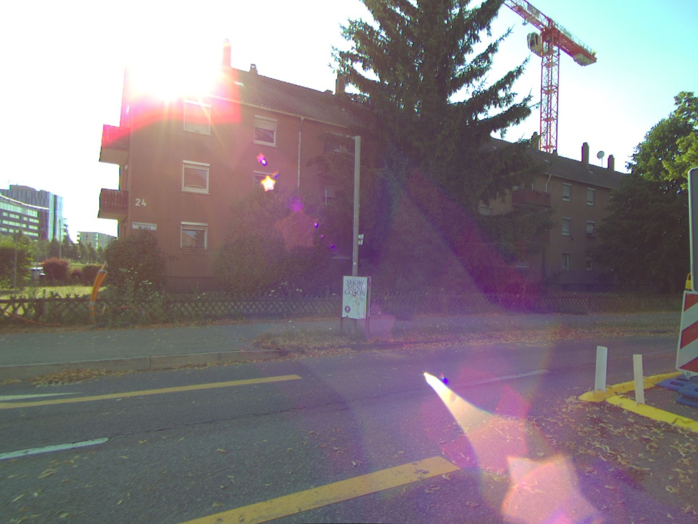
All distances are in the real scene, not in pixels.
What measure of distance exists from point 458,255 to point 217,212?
1187 centimetres

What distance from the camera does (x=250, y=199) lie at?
17440mm

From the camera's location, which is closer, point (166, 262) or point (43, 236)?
point (166, 262)

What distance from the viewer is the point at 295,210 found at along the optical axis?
1718 cm

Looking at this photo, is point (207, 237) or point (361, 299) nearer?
point (361, 299)

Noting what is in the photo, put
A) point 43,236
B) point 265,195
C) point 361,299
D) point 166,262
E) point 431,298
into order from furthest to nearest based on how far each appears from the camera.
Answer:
point 43,236 → point 166,262 → point 265,195 → point 431,298 → point 361,299

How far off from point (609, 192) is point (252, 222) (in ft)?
91.6

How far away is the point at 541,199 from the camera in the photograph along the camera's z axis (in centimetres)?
3261

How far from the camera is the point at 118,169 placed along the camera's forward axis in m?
24.6

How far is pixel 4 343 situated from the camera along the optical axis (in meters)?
6.97

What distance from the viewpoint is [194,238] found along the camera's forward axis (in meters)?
20.8

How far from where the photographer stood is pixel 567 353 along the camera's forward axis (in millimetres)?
7890

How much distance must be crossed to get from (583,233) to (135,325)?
124 ft

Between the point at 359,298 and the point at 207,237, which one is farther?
the point at 207,237

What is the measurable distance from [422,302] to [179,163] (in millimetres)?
13328

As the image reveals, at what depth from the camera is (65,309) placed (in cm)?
923

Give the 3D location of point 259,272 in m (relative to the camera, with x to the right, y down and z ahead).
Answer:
(-3.44, 0.39, 16.50)

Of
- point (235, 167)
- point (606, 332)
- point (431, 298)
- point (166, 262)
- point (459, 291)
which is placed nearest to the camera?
point (606, 332)

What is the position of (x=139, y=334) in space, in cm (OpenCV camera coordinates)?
(-402, 134, 824)

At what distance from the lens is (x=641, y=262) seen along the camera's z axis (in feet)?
101

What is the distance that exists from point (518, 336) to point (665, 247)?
2559 centimetres

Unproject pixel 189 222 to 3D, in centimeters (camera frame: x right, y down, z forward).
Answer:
(-758, -178, 2046)

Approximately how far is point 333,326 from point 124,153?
16.9 m
